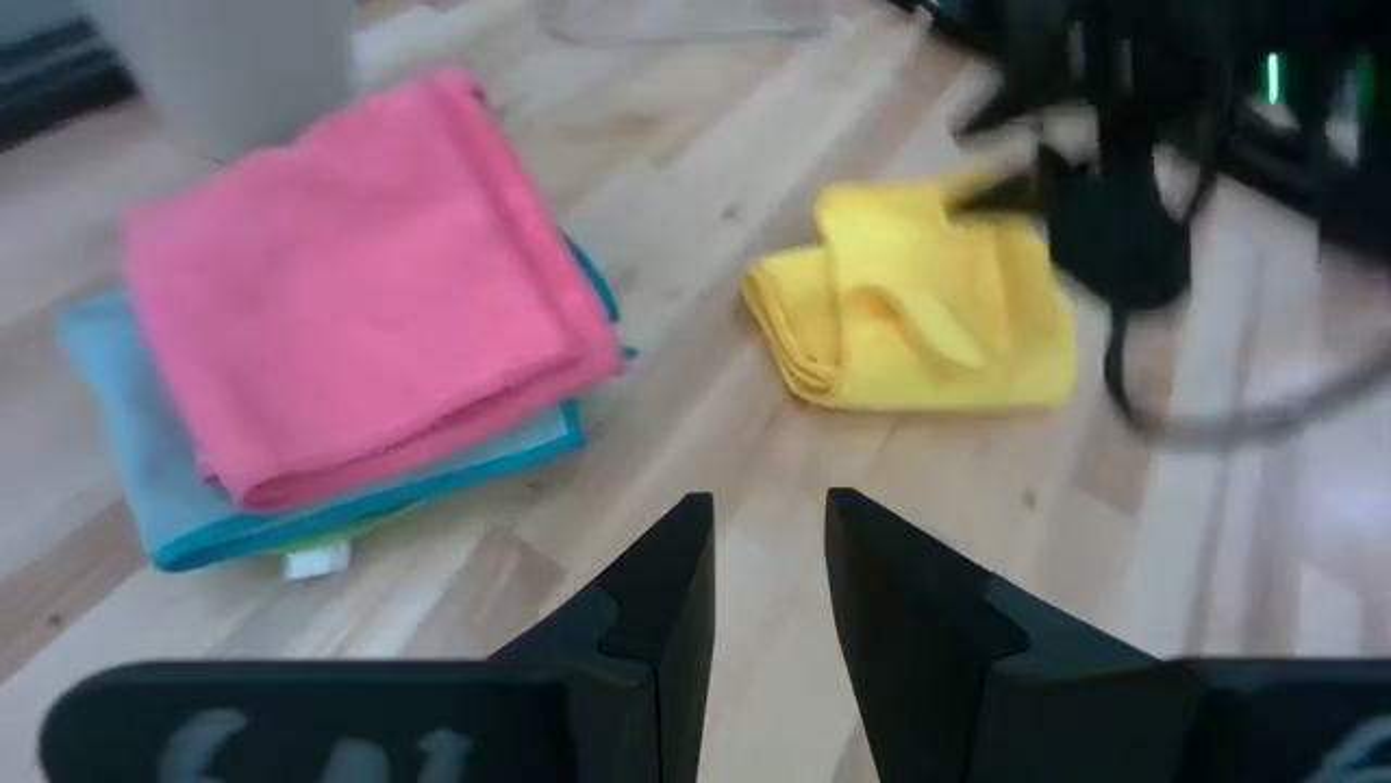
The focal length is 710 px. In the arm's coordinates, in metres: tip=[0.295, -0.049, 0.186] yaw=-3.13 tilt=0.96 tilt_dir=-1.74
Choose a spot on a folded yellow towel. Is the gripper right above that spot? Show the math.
Folded yellow towel: at (924, 327)
Where the gripper would land: (608, 727)
Error right in the image ≈ 0.136 m
Error up in the image ≈ 0.176 m
Image right, in the arm's axes = (cos(yaw), sin(yaw)) = (cos(-3.13), sin(-3.13)) = (-1.000, -0.012)
Image up, in the arm's axes = (-sin(yaw), cos(yaw)) = (0.012, -1.000)
Move = error right × image right + error up × image up = 0.136 × (-1.000, -0.012) + 0.176 × (0.012, -1.000) = (-0.134, -0.178) m
Target = tip + move = (0.295, -0.049) + (-0.134, -0.178) = (0.161, -0.227) m
Length of the move = √((-0.134)² + (-0.178)²) = 0.223 m
Lined up (within 0.02 m)? 0.223 ≥ 0.02, so no
